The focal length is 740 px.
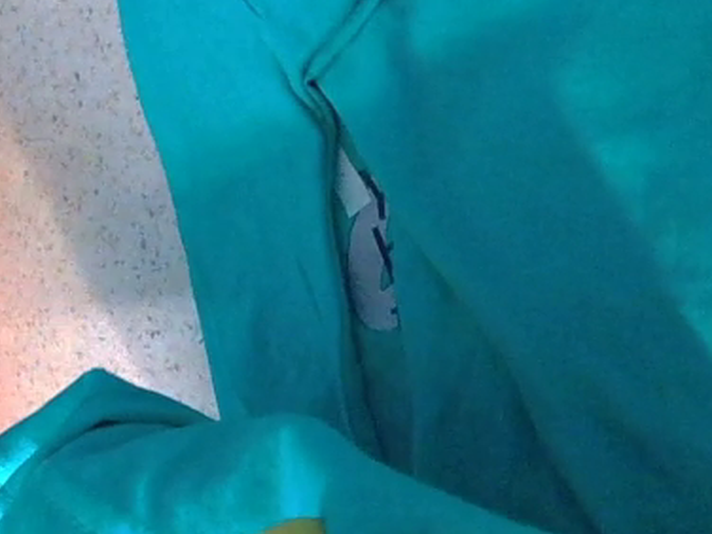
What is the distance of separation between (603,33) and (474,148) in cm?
4.5

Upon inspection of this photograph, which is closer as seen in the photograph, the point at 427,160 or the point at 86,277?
the point at 427,160

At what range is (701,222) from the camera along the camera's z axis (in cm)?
18.0

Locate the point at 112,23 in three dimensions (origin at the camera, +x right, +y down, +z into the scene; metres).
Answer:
(-0.103, -0.102, 0.310)

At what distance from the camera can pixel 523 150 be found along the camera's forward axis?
205 millimetres

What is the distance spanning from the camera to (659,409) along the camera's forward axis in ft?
0.619

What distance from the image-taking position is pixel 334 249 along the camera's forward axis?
247mm

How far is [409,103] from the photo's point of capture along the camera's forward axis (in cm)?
22.1

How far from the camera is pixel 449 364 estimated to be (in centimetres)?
22.3

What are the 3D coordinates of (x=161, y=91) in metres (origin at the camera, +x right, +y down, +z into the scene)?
(-0.071, -0.064, 0.271)

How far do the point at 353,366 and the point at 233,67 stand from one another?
4.23 inches

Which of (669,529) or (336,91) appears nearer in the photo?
(669,529)

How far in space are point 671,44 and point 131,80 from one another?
0.213 m

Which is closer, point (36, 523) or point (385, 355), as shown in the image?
point (36, 523)

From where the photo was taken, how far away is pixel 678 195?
7.17 inches

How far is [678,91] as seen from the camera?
0.586ft

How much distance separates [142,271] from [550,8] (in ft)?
0.657

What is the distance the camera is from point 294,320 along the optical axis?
0.263 meters

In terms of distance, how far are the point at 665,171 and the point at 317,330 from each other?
0.404ft

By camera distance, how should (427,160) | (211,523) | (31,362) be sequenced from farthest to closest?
(31,362) > (427,160) > (211,523)

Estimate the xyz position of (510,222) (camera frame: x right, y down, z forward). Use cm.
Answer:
(4.3, -1.2, 20.9)

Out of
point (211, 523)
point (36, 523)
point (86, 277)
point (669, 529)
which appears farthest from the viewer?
point (86, 277)

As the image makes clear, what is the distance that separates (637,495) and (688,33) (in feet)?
0.377
